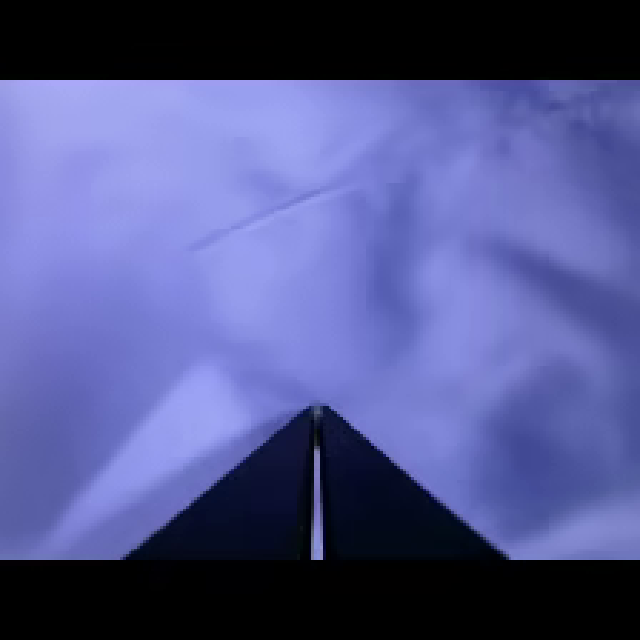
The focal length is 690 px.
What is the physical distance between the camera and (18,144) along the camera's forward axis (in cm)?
14.5

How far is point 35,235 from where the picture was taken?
0.491 feet

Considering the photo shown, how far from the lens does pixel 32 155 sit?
147mm

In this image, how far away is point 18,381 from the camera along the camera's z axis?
152 millimetres

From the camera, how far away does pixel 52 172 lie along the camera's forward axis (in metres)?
0.149
